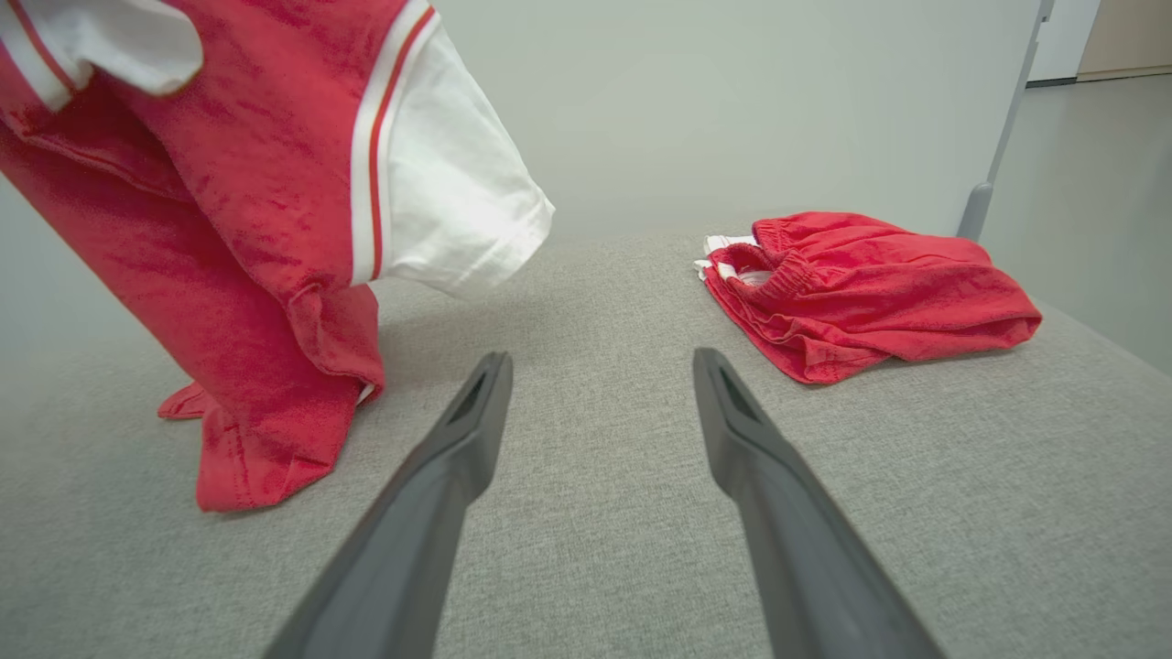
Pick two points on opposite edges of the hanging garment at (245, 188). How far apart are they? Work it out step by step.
Physical size ≈ 18.6 cm
Edges: (98, 276), (461, 60)
Size in the image = √((461 − 98)² + (276 − 60)²) = 422 px
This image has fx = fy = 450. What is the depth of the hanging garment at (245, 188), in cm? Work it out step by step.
Depth = focal length × physical size / size in the image = 450 × 18.6 / 422 = 19.8 cm
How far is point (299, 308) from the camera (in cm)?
20.1
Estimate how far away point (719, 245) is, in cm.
36.5
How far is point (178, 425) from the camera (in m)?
0.278
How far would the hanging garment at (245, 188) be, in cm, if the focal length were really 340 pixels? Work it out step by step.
Depth = focal length × physical size / size in the image = 340 × 18.6 / 422 = 15.0 cm
